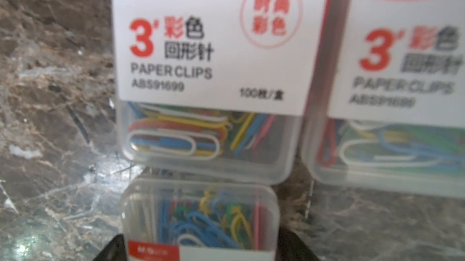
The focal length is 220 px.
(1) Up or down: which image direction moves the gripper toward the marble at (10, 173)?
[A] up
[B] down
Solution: A
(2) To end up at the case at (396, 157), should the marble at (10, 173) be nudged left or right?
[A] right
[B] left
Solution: A
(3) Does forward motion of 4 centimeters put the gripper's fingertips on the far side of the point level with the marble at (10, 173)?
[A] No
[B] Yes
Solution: B
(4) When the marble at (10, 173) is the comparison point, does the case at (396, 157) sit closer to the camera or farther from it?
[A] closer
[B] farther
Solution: A
